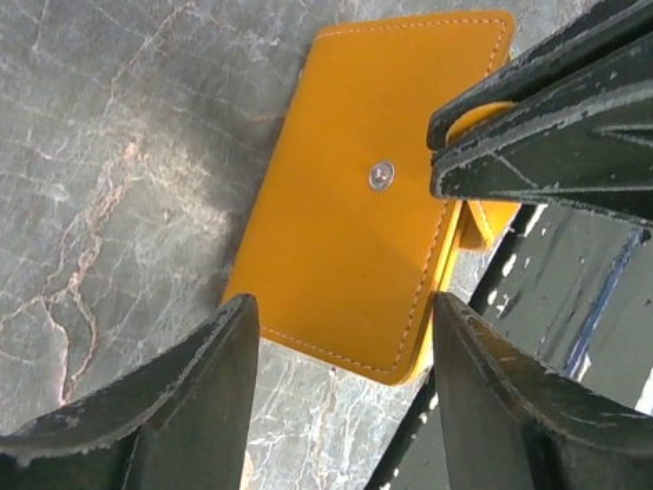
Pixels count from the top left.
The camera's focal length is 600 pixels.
3D dist the spot at pixel 583,158 to the spot at pixel 108,133 (mm):
137
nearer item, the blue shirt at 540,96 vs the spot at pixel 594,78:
blue shirt not found
viewer distance to the spot at pixel 20,146 (mm):
174
pixel of the card holder:
364,197
